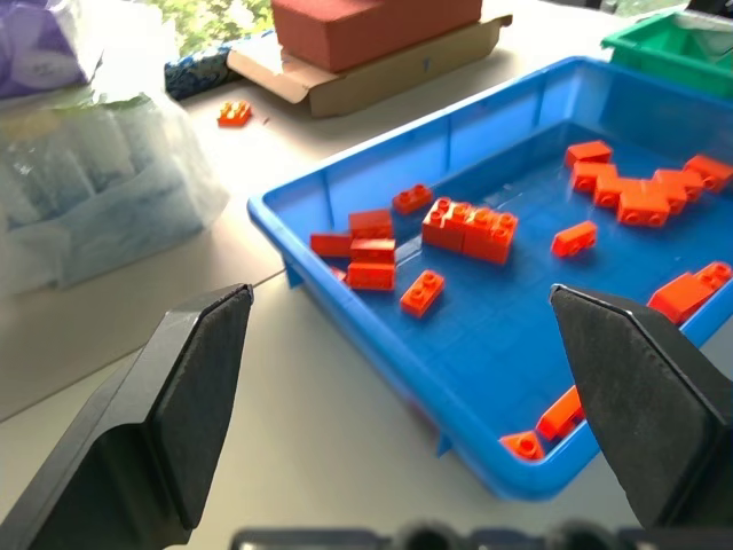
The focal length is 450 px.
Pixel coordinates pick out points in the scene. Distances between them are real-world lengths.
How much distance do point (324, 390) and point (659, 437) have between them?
7.89 inches

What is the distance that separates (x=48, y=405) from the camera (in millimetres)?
261

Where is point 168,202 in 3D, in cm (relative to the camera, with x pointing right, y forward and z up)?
(-13.0, 30.0, 5.1)

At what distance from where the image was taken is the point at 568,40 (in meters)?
0.59

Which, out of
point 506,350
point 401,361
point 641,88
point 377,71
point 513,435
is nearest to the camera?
point 401,361

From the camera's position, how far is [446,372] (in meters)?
0.26

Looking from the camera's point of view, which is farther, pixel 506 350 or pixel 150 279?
pixel 150 279

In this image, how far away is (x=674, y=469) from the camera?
66 mm

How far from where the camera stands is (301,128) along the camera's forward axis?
460mm

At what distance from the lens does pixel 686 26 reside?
0.43 metres

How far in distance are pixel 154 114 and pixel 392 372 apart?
212 mm

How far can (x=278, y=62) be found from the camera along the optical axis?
1.542ft

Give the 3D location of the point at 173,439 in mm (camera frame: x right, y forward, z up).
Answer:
(-27, 64, -23)

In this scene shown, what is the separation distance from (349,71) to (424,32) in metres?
0.10

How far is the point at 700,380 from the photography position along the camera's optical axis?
6.4cm

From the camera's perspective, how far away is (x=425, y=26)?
47.1 centimetres

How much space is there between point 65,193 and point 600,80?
433mm

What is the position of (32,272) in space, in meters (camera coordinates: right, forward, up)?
(-0.216, 0.291, 0.004)

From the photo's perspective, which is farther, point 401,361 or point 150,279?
point 150,279

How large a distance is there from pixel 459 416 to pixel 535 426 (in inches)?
2.97

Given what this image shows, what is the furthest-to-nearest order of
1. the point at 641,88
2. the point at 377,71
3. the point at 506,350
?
the point at 377,71
the point at 641,88
the point at 506,350

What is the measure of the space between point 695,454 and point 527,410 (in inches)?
7.21

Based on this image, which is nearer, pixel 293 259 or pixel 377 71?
pixel 293 259
